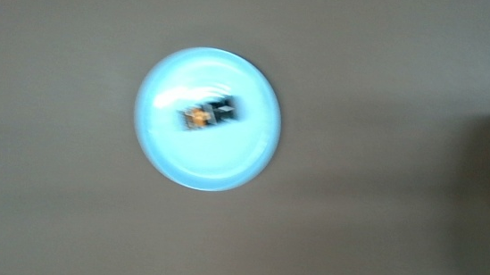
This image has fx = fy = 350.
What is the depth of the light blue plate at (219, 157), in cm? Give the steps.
True span: about 19.1 cm
Edge pixels: (135, 119), (279, 119)
Span in pixels = 279 - 135 = 144 px
Depth = focal length * true span / span in pixels = 350 * 19.1 / 144 = 46.4 cm
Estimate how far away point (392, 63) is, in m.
0.45
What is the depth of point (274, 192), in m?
0.49
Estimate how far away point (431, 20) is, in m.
0.43
